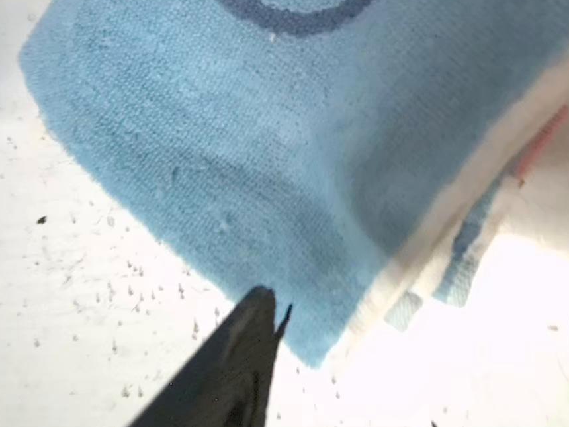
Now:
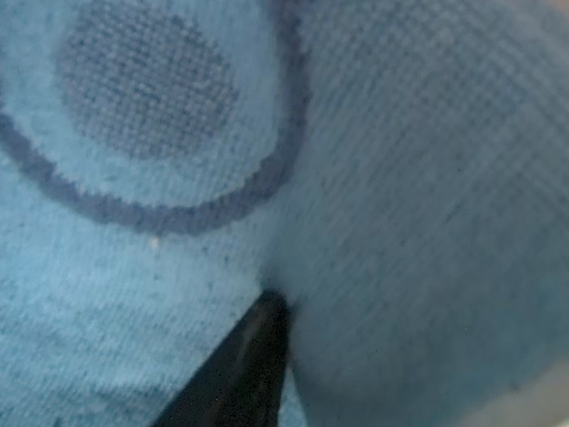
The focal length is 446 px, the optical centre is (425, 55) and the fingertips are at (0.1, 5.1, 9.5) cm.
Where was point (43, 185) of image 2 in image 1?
out of view
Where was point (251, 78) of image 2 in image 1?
out of view
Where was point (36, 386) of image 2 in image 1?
[165, 143]
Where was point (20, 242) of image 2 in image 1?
[180, 29]
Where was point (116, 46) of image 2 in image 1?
out of view
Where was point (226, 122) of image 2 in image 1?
out of view
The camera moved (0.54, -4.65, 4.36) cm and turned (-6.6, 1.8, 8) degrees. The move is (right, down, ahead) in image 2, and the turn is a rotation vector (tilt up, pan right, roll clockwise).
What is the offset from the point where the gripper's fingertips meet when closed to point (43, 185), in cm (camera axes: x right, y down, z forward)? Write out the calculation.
Match in image 1: out of view, so can't triangulate
Estimated depth ≈ 8.8 cm
Right of the camera ≈ -7.6 cm
Down from the camera ≈ 2.4 cm
From the fingertips = (right, down, depth) − fingertips = (-7.6, 2.4, 8.8) − (0.1, 5.1, 9.5) = (-7.7, -2.7, -0.7) cm
Is that point where the fingertips would close? no
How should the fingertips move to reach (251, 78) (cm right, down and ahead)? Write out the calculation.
Match in image 1: out of view, so can't triangulate
Estimated depth ≈ 7.9 cm
Right of the camera = (x − centre x) × depth ÷ focal length = (251 − 425) × 7.9 ÷ 446 = -3.1 cm
Down from the camera = (y − centre y) × depth ÷ focal length = (78 − 55) × 7.9 ÷ 446 = 0.4 cm
From the fingertips = (right, down, depth) − fingertips = (-3.1, 0.4, 7.9) − (0.1, 5.1, 9.5) = (-3.2, -4.7, -1.6) cm
Is that point where the fingertips would close? no
